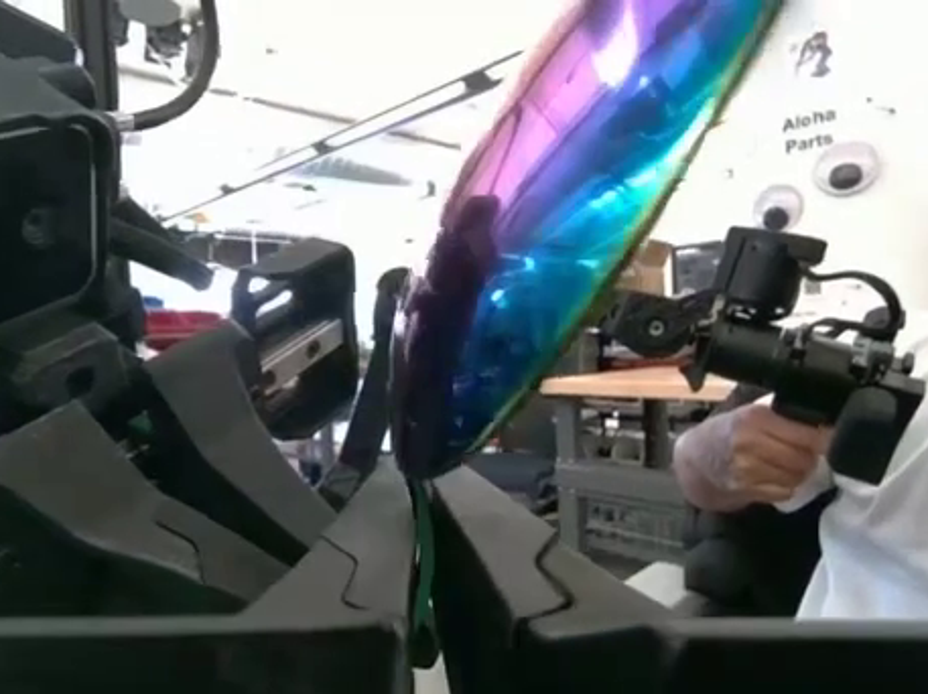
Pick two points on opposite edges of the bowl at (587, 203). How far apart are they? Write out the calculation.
Real size ≈ 2.0 cm
Edges: (468, 161), (627, 258)
Apparent size = sqrt((627 - 468)^2 + (258 - 161)^2) = 186 px
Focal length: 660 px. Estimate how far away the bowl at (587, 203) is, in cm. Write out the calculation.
Distance from the camera = focal length * real size / apparent size = 660 * 2.0 / 186 = 7.1 cm
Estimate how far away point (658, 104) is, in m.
0.06
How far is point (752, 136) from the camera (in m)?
3.33
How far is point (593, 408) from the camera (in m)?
2.44
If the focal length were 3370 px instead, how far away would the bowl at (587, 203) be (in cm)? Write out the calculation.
Distance from the camera = focal length * real size / apparent size = 3370 * 2.0 / 186 = 36.2 cm
